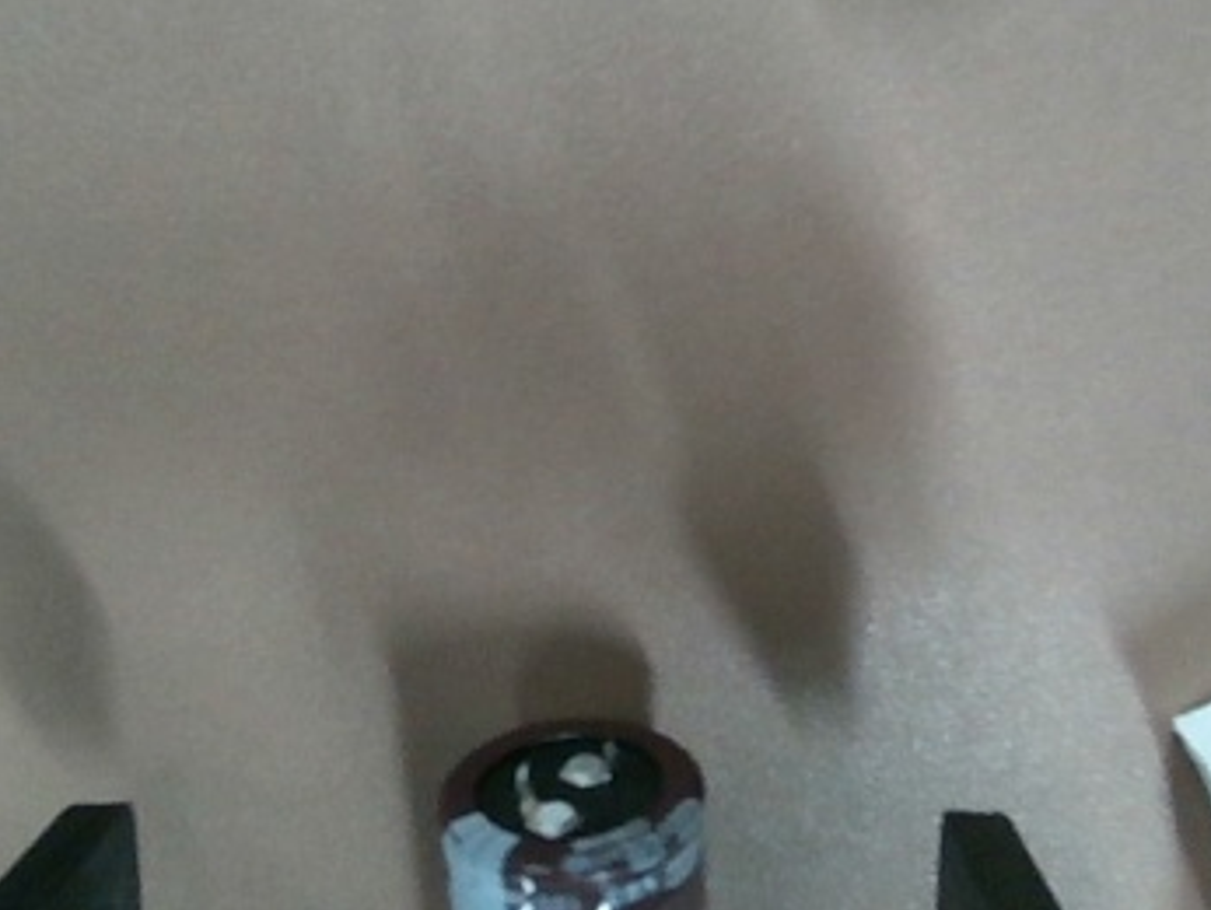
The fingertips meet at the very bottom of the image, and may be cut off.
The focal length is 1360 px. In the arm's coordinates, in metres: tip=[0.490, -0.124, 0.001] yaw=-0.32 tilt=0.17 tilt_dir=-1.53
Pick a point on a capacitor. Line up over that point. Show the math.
Capacitor: at (579, 813)
Where the gripper would land: (538, 884)
Offset right in the image ≈ 0.005 m
Offset up in the image ≈ 0.017 m
Image right, in the arm's axes = (cos(yaw), sin(yaw)) = (cos(-0.32), sin(-0.32)) = (0.949, -0.315)
Image up, in the arm's axes = (-sin(yaw), cos(yaw)) = (0.315, 0.949)
Move = offset right * image right + offset up * image up = 0.005 * (0.949, -0.315) + 0.017 * (0.315, 0.949) = (0.010, 0.015) m
Goal = tip + move = (0.490, -0.124) + (0.010, 0.015) = (0.500, -0.109) m
Length of the move = sqrt(0.010^2 + 0.015^2) = 0.018 m
Already lined up (within 0.02 m)? 0.018 < 0.02, so yes
